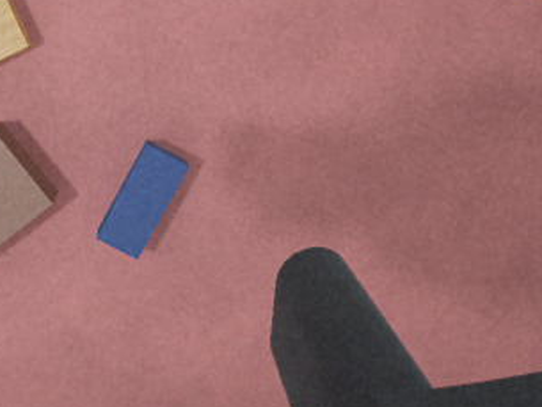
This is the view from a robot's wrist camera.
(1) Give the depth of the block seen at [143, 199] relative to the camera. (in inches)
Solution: 10.2 in, roughly.
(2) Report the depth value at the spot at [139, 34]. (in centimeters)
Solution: About 25.8 cm from the camera.
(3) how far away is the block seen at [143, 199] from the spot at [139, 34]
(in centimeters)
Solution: roughly 6.9 cm
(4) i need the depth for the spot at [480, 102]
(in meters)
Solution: 0.299 m or so.
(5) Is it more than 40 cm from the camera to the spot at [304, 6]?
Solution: No.
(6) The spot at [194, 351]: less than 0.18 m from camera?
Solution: No.
